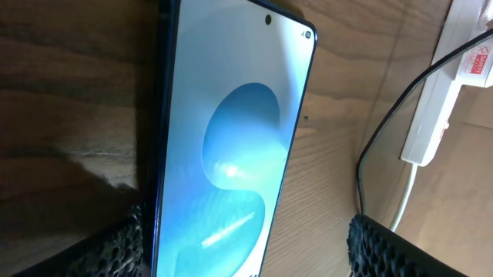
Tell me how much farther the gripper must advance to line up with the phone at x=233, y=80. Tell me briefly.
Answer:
Around 1.8 cm forward.
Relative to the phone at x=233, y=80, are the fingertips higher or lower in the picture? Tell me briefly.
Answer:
The fingertips are lower in the picture.
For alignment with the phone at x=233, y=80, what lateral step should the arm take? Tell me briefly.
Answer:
For the phone at x=233, y=80: 0.4 cm left.
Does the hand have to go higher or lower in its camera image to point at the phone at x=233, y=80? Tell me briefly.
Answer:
Looks like up.
